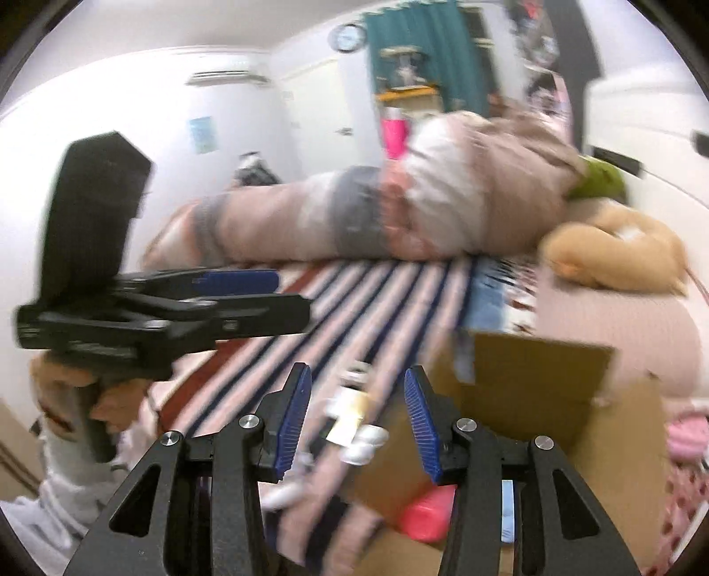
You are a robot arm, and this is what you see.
Question: Compare pixel [168, 344] with pixel [266, 390]: which one is closer to the camera?
Answer: Pixel [168, 344].

Question: what is distance between pixel [437, 145] and pixel [168, 344]
Answer: Approximately 0.620 m.

Question: Between pixel [240, 355] and pixel [431, 111], which is further from where the shot was taken?
Answer: Pixel [431, 111].

Question: Less than 0.2 m between the lens and pixel [437, 145]? (yes/no)
Answer: No.

Question: Compute the depth of pixel [411, 107] in camera coordinates.
Answer: Approximately 2.218 m.

